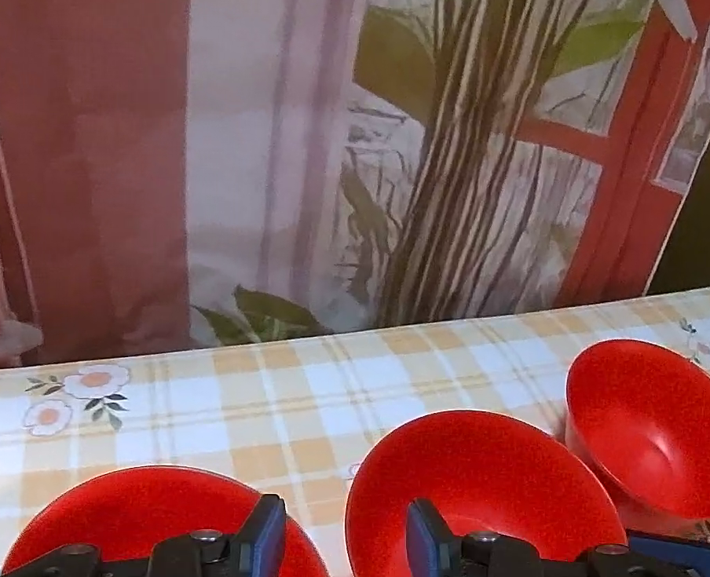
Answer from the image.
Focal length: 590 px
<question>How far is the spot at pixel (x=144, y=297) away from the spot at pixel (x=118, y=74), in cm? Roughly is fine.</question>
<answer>15 centimetres</answer>
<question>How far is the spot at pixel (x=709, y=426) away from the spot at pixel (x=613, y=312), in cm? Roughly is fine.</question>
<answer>16 centimetres</answer>
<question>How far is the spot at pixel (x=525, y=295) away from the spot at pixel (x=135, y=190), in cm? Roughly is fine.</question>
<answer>28 centimetres</answer>
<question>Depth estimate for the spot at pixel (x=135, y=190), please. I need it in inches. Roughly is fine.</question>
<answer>12 inches</answer>
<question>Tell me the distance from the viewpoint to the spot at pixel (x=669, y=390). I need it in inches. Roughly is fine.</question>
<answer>10 inches</answer>
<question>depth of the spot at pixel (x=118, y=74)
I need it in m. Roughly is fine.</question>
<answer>0.26 metres</answer>
